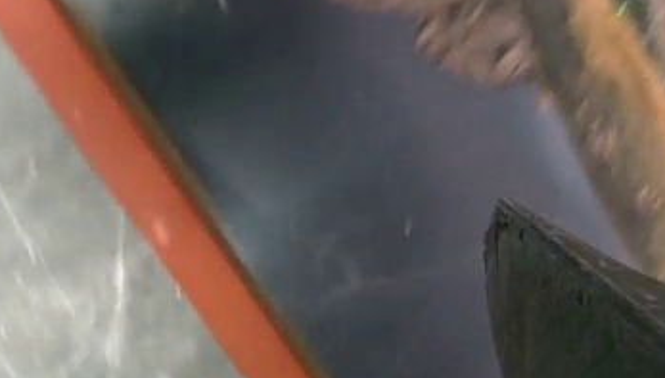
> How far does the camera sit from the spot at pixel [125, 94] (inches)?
11.5 in from the camera.
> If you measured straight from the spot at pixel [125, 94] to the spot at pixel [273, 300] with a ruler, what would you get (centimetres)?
Close to 10.0 cm.
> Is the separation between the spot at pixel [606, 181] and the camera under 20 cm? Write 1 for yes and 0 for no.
0
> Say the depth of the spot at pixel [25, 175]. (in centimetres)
Estimated at 29.8 cm.
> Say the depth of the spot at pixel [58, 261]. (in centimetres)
Roughly 30.9 cm from the viewpoint.
